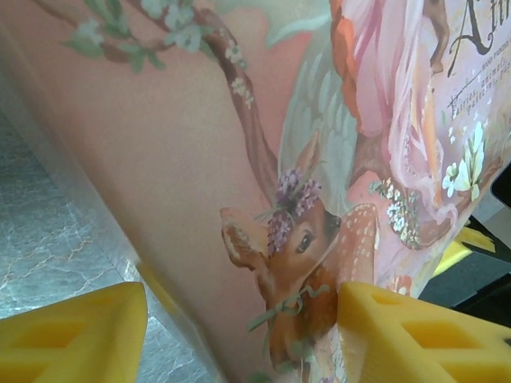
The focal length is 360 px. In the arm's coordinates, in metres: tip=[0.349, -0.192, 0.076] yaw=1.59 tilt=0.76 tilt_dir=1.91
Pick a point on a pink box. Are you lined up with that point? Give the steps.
Pink box: at (177, 158)
Going straight down, the gripper lands at: (239, 298)
Error right in the image ≈ -0.020 m
Error up in the image ≈ 0.042 m
Image right, in the arm's axes = (cos(yaw), sin(yaw)) = (cos(1.59), sin(1.59)) = (-0.019, 1.000)
Image up, in the arm's axes = (-sin(yaw), cos(yaw)) = (-1.000, -0.019)
Move = error right × image right + error up × image up = -0.020 × (-0.019, 1.000) + 0.042 × (-1.000, -0.019) = (-0.042, -0.021) m
New position = tip + move = (0.349, -0.192) + (-0.042, -0.021) = (0.307, -0.213) m
Length of the move = √((-0.042)² + (-0.021)²) = 0.047 m
Lined up (within 0.02 m)? 0.047 ≥ 0.02, so no
